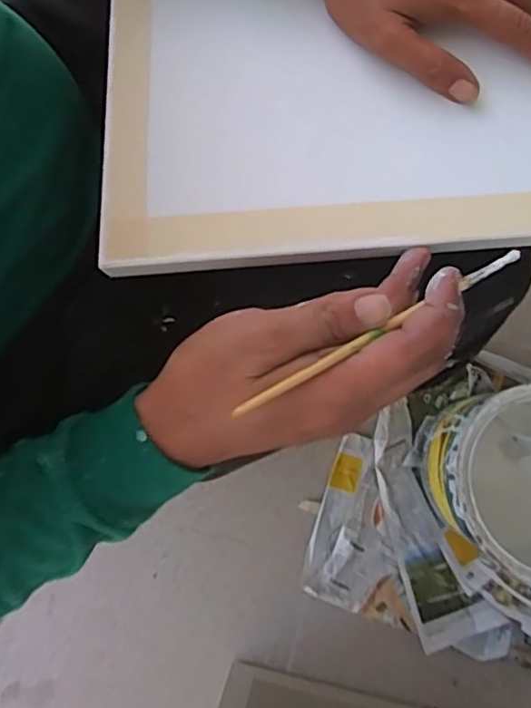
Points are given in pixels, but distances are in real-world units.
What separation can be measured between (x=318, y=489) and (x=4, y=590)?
0.472 metres

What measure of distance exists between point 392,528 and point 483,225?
1.653 feet

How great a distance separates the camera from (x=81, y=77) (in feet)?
1.328

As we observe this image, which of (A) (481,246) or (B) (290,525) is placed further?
(B) (290,525)

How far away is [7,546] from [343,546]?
1.621 feet

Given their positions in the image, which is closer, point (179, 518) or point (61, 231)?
point (61, 231)

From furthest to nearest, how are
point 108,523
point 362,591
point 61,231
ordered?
point 362,591
point 61,231
point 108,523

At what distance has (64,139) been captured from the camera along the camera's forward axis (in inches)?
14.15

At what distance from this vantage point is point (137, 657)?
76.8 centimetres

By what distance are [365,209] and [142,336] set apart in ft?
0.498

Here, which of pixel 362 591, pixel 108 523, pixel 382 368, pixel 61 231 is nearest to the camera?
pixel 382 368

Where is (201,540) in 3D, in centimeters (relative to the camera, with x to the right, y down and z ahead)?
(-6.6, 19.7, 77.4)

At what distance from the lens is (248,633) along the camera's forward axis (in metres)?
0.762

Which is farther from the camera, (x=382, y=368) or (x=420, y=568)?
(x=420, y=568)

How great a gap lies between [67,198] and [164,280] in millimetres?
75

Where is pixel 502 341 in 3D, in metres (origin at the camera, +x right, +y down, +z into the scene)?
(0.312, -0.022, 0.770)

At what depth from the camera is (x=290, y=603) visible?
758mm

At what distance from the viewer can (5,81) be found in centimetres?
31.4

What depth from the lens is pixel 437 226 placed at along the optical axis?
31.7cm

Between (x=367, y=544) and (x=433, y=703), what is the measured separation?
166 mm

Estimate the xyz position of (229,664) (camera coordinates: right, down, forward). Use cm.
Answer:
(-3.1, 31.4, 75.6)

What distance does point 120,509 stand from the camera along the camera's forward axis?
30.8 cm

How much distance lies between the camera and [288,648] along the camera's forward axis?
0.756m
